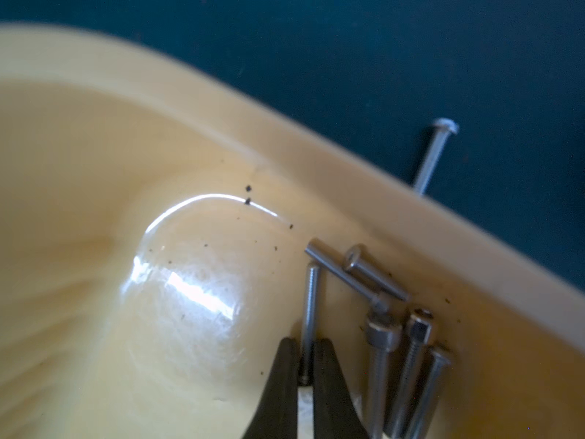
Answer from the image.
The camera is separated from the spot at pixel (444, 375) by 8.4 centimetres.
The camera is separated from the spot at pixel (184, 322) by 9.9 centimetres.
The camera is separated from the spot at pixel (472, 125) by 8.8 centimetres.
